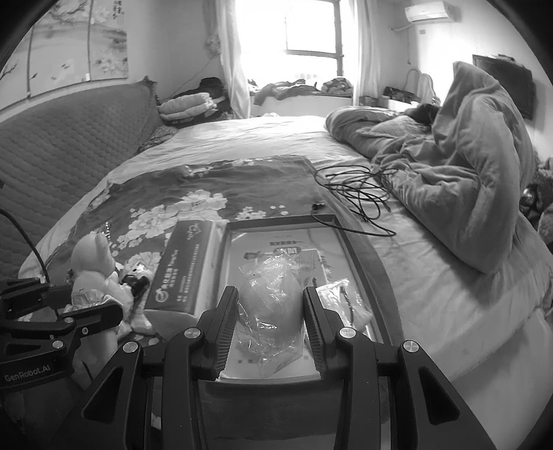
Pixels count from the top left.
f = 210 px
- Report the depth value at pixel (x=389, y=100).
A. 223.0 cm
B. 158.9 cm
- A.
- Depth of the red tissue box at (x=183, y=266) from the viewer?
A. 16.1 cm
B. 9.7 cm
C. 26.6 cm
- C.
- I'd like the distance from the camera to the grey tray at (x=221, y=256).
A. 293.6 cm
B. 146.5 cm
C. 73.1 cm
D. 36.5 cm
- D.
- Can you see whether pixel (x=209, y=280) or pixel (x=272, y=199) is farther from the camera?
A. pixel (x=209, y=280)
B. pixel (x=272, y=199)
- B.
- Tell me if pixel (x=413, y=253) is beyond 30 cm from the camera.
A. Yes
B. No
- A.
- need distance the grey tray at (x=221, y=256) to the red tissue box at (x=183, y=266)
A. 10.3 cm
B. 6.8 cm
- A.
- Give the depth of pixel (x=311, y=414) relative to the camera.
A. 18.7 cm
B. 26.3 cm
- A.
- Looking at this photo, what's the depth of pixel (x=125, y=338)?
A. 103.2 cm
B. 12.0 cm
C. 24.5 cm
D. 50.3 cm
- C.
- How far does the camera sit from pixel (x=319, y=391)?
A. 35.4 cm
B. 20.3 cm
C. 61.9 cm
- B.
